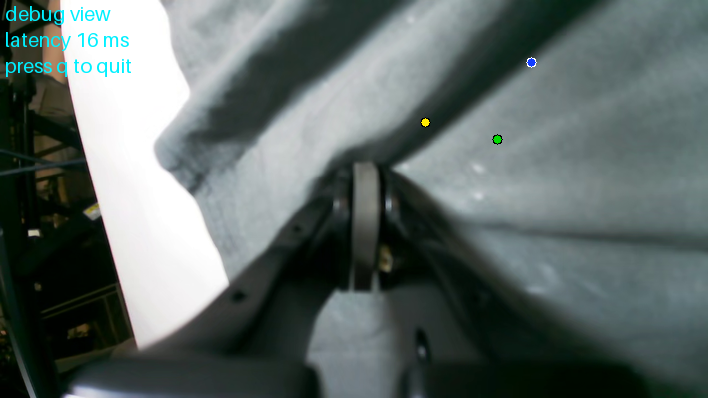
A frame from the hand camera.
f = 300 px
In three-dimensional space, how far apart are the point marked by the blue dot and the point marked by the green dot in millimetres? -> Close to 25mm.
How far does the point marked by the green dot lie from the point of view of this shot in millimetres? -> Around 98mm.
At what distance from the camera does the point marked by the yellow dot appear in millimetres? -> It's 107mm away.
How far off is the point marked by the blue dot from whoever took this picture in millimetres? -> The point marked by the blue dot sits about 92mm away.
